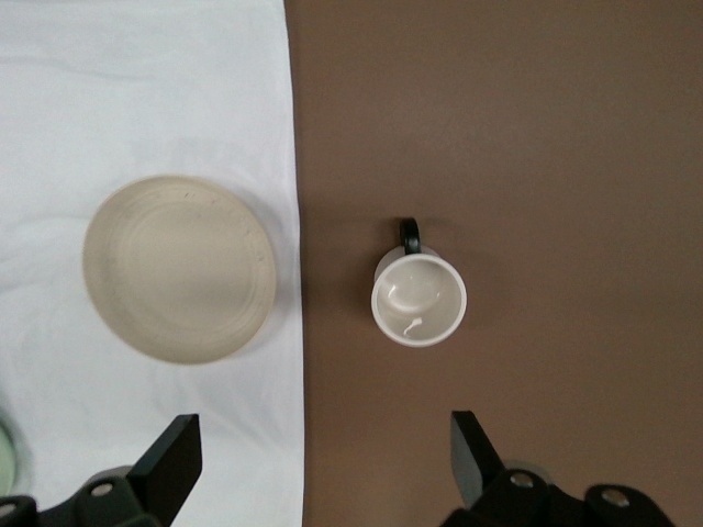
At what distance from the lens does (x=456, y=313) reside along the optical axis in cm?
44.3

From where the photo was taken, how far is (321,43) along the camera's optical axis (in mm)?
452

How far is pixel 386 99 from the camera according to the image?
463 mm

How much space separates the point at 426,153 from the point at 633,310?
1.019 ft

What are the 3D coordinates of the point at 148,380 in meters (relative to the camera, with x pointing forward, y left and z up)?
(0.544, 0.265, -0.149)

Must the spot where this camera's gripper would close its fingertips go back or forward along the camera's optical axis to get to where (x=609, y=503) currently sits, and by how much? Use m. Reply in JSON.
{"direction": "back", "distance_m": 0.071}

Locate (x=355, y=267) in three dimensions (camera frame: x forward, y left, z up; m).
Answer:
(0.506, -0.001, -0.002)

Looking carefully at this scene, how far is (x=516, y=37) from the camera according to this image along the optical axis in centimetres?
44.4

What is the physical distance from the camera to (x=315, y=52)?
0.455 meters

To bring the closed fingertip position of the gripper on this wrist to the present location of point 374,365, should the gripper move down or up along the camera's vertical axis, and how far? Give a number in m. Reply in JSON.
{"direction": "down", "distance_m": 0.065}

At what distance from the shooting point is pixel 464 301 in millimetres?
440

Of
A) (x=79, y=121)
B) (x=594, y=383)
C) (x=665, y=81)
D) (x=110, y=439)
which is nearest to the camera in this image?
(x=665, y=81)

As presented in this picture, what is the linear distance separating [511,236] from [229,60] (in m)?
0.371

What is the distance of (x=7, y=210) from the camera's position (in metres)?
0.504

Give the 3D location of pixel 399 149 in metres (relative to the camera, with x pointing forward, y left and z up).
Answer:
(0.474, -0.050, 0.129)

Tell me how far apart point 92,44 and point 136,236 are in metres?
0.213

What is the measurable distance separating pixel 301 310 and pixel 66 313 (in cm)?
29.8

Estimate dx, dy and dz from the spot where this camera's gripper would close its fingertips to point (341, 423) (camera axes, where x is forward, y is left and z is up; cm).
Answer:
(38.8, 0.6, -14.6)

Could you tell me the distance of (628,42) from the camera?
44.0cm

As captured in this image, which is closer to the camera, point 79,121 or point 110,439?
point 79,121

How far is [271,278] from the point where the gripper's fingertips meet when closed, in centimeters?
34.8

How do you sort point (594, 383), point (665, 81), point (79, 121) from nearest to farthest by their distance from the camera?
point (665, 81) → point (79, 121) → point (594, 383)

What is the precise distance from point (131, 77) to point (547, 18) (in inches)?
17.77

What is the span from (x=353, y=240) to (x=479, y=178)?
0.524 feet

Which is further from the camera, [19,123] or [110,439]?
[110,439]

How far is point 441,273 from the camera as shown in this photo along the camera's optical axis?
477 millimetres

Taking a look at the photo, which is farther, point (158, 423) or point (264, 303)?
point (158, 423)
